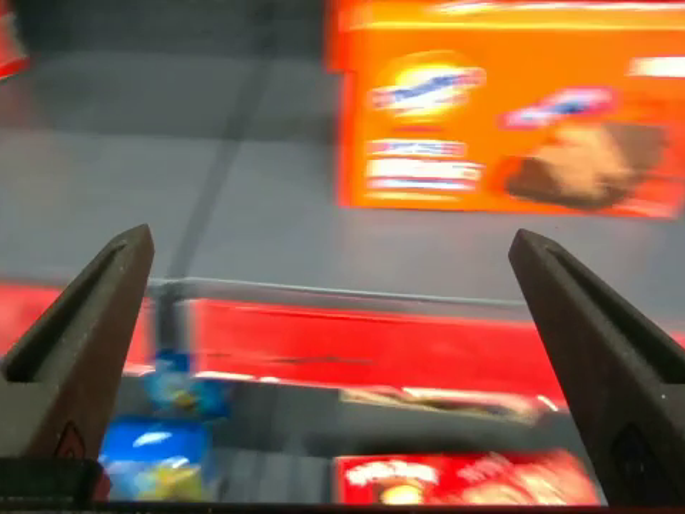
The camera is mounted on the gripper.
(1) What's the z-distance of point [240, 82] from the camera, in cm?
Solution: 39.1 centimeters
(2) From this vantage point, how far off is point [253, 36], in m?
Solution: 0.429 meters
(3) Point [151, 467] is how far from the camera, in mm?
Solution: 452 millimeters
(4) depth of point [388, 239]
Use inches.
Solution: 10.2 inches
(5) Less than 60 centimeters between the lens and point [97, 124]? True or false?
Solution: true
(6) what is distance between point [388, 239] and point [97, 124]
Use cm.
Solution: 23.6 centimeters
